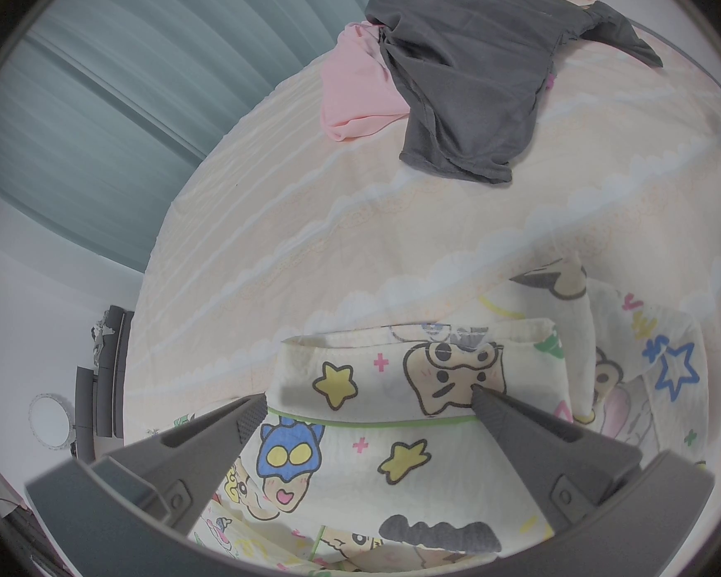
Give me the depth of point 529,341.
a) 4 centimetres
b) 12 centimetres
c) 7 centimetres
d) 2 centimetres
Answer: c) 7 centimetres
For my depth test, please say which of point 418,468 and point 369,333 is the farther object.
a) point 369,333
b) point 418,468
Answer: a) point 369,333
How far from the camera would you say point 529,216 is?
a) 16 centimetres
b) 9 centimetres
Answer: b) 9 centimetres
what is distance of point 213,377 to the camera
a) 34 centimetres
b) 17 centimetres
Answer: b) 17 centimetres
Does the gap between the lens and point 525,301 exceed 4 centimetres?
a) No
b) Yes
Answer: b) Yes
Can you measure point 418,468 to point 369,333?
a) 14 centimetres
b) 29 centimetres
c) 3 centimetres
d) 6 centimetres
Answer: d) 6 centimetres
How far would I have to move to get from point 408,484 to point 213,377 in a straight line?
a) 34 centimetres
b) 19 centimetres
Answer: b) 19 centimetres
